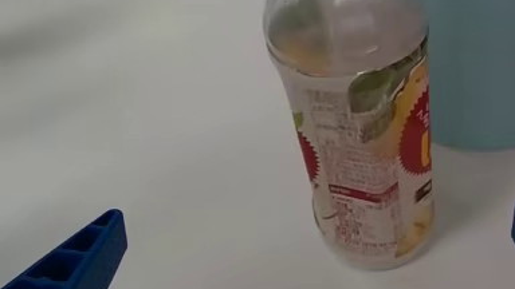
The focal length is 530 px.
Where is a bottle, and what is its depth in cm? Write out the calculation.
Position in the image: (352, 67)
Endpoints: (282, 79), (427, 38)
Span in the image = sqrt((427 - 282)**2 + (79 - 38)**2) = 151 px
Actual span ~ 5.9 cm
Depth = focal length * actual span / span in the image = 530 * 5.9 / 151 = 20.7 cm
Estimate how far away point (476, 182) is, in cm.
31.7
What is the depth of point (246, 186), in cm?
34.4
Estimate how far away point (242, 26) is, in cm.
49.1
